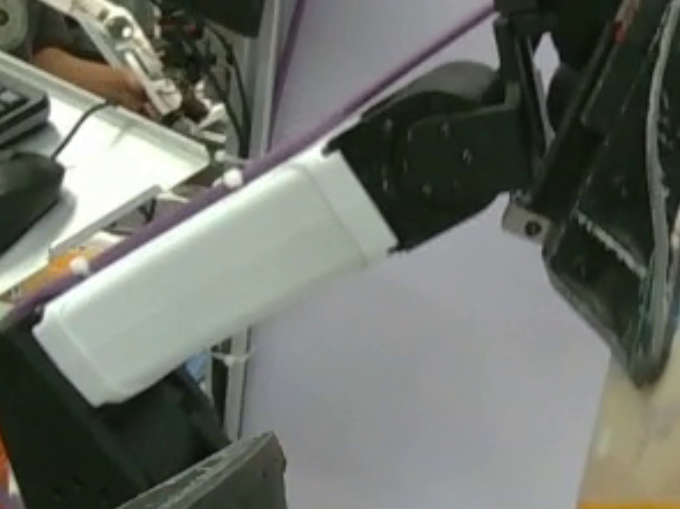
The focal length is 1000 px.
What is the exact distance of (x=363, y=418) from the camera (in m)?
0.889

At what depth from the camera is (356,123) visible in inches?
16.62

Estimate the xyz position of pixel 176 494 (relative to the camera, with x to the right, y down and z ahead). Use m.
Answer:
(-0.018, 0.028, 0.122)

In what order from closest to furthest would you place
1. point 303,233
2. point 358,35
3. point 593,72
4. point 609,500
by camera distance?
point 609,500 → point 593,72 → point 303,233 → point 358,35

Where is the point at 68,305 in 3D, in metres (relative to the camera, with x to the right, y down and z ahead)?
(-0.118, 0.024, 0.491)

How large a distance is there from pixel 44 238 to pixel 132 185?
64mm

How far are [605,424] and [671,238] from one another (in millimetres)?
59

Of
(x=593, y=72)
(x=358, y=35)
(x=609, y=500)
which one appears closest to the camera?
(x=609, y=500)

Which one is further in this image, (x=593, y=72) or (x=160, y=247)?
(x=160, y=247)

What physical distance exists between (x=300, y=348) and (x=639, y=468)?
0.639 meters

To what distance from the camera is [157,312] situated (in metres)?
0.482

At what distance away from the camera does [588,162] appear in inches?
12.75

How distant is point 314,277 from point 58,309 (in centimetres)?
12.1

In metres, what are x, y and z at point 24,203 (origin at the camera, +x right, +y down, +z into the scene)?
(-0.173, -0.027, 0.629)

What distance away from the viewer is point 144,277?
1.566ft

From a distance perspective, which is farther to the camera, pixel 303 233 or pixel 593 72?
pixel 303 233

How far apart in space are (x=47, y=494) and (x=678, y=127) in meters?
0.361

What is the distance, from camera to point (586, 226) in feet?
1.047

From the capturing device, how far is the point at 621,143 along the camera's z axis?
31.3cm

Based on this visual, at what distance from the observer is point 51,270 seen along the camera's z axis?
0.605 m

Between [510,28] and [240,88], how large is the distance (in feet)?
1.363

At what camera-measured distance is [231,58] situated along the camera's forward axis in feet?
2.549
